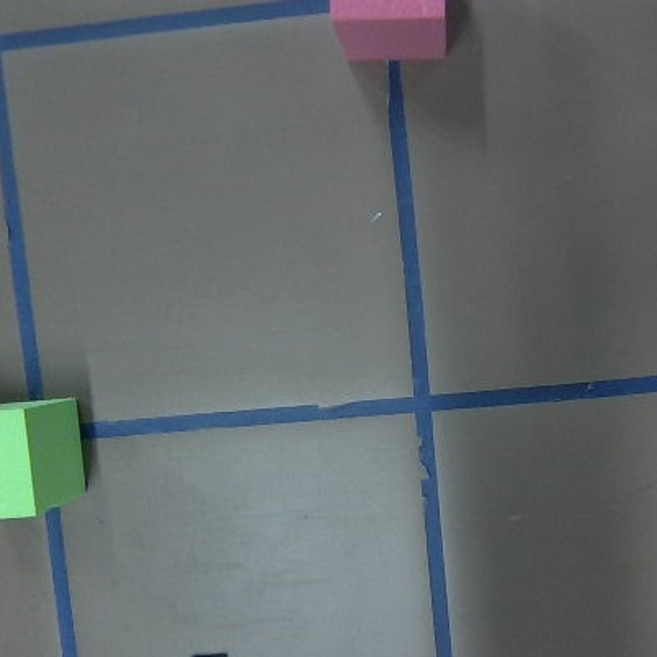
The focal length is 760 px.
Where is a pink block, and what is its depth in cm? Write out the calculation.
Pixel: (373, 28)
Endpoints: (335, 30), (445, 30)
Size in the image = 445 - 335 = 110 px
Real size ≈ 5.8 cm
Distance = focal length × real size / size in the image = 760 × 5.8 / 110 = 40.1 cm
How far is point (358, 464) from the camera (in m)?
0.467
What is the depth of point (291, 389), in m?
0.466
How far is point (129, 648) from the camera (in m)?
0.485
